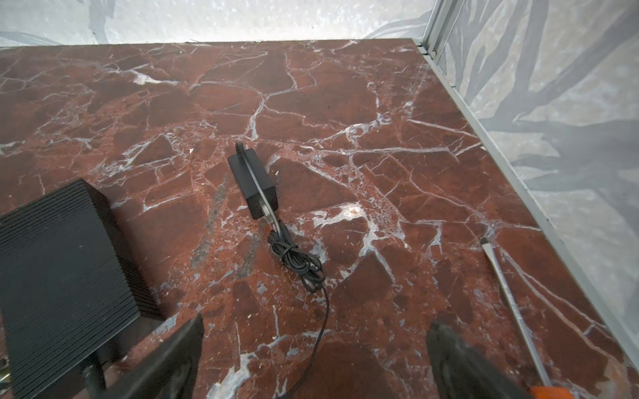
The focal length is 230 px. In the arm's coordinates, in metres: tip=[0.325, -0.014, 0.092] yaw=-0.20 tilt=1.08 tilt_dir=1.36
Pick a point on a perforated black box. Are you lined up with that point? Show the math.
Perforated black box: at (78, 306)
Where the gripper would land if lowered vertically: (307, 346)
Offset right in the picture ≈ -0.148 m
Offset up in the picture ≈ 0.019 m
Picture right, in the arm's axes = (cos(yaw), sin(yaw)) = (cos(-0.20), sin(-0.20)) = (0.980, -0.199)
Picture up, in the arm's axes = (-sin(yaw), cos(yaw)) = (0.199, 0.980)
Move = offset right · picture right + offset up · picture up = -0.148 · (0.980, -0.199) + 0.019 · (0.199, 0.980) = (-0.141, 0.048) m
New position = tip + move = (0.325, -0.014) + (-0.141, 0.048) = (0.184, 0.034) m
Distance to move = √((-0.141)² + 0.048²) = 0.149 m
Lined up (within 0.02 m)? 0.149 ≥ 0.02, so no
